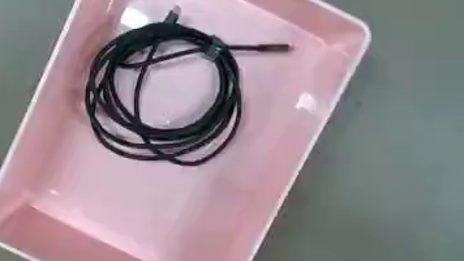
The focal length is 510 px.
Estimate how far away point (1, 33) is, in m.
0.54
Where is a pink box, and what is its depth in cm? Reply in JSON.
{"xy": [164, 238], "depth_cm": 56.6}
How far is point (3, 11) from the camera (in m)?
0.54
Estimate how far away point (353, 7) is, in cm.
51.9
